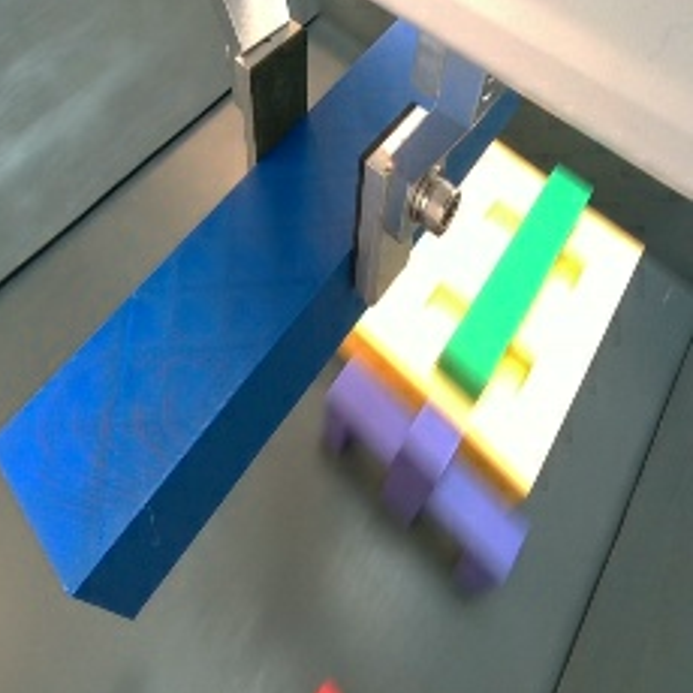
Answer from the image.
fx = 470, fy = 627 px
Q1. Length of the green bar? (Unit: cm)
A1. 20.5 centimetres

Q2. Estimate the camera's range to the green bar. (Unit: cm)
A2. 36.3 centimetres

